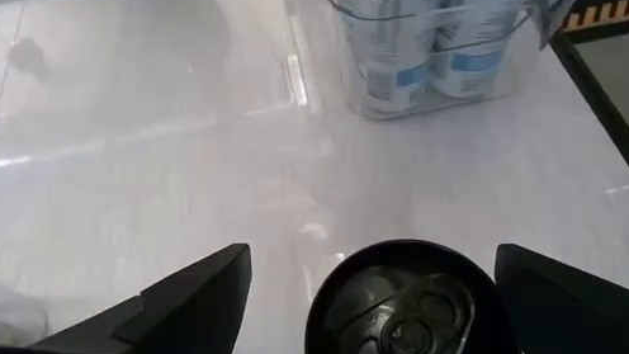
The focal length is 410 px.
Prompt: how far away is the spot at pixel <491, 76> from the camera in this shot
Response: 30.5 centimeters or so.

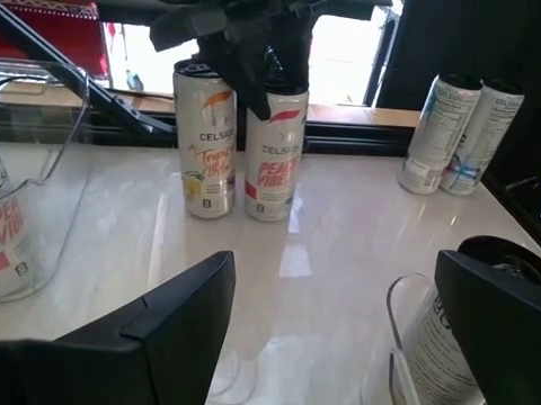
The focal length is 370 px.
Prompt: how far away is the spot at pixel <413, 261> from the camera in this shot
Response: 39.5 centimeters or so.

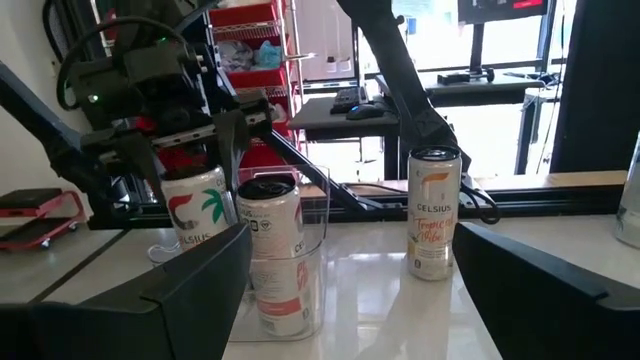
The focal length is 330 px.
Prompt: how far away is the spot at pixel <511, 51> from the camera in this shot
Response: 290.2 centimeters or so.

